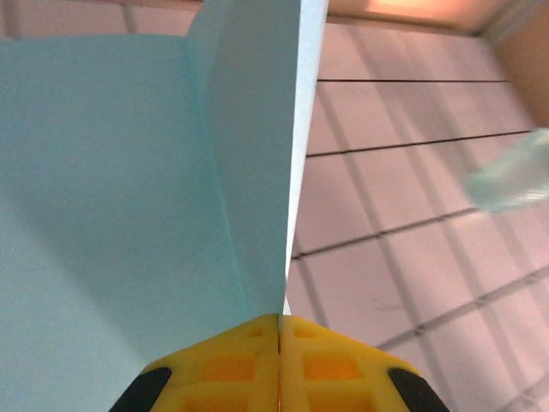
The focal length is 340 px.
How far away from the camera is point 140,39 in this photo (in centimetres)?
31.4

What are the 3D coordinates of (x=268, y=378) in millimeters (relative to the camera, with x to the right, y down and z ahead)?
(-1, 31, 61)

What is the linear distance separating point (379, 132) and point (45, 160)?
0.35 m

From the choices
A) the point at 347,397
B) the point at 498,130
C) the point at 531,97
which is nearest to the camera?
the point at 347,397

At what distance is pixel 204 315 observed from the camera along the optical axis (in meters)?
0.25

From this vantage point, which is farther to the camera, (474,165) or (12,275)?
(474,165)

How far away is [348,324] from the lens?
1.002ft

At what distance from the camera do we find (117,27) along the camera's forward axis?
33.5 centimetres

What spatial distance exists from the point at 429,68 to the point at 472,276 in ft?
1.05

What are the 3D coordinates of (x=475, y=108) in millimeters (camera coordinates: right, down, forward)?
(314, -154, 520)

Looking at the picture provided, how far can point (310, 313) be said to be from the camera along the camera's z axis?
29.6 cm

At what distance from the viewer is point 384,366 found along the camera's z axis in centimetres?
6.4

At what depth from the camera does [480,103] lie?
1.745 ft

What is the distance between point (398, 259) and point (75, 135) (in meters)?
0.32

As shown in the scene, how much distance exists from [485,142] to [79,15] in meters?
0.54

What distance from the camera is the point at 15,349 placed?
0.670 ft

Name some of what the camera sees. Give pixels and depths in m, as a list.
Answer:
- paper plane (128, 190): 0.255 m

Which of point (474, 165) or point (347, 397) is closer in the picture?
point (347, 397)
